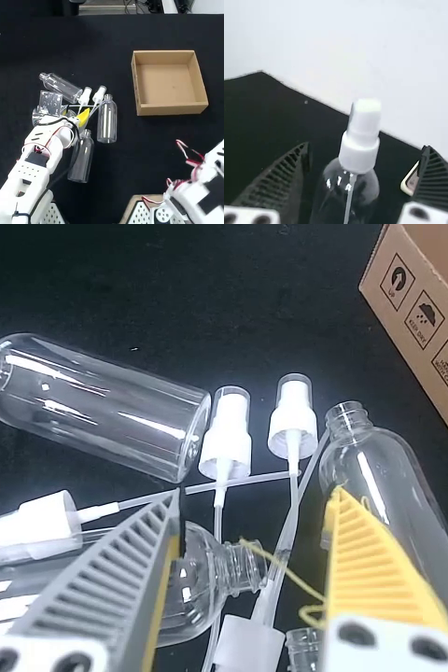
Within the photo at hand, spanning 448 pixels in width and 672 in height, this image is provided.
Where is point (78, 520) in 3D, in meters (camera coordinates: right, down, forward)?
(-0.059, 0.029, 0.174)

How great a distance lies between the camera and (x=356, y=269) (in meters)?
0.311

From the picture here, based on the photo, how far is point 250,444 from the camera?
7.88 inches

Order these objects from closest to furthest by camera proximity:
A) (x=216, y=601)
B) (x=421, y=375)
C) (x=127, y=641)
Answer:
(x=127, y=641), (x=216, y=601), (x=421, y=375)

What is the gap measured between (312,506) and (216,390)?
0.273ft

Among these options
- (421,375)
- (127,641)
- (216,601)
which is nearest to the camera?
(127,641)

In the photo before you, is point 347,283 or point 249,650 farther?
point 347,283

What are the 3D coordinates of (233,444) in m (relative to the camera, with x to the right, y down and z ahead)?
(0.004, -0.001, 0.192)

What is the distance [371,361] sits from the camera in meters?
0.259

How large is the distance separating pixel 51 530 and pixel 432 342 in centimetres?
21.0

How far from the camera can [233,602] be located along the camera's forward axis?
176 millimetres

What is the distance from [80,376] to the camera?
0.187 metres

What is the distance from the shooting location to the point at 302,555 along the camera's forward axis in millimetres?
189

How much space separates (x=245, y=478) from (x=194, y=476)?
0.082ft

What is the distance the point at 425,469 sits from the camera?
0.219 meters

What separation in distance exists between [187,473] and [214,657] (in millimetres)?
77

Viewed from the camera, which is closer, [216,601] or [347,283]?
[216,601]

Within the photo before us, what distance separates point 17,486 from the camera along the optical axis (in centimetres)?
19.5

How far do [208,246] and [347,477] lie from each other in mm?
220

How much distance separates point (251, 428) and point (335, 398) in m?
0.055

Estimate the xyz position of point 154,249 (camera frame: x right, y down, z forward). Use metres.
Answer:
(-0.049, -0.141, 0.302)

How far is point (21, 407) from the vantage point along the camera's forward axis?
0.188 meters

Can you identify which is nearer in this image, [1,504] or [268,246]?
[1,504]
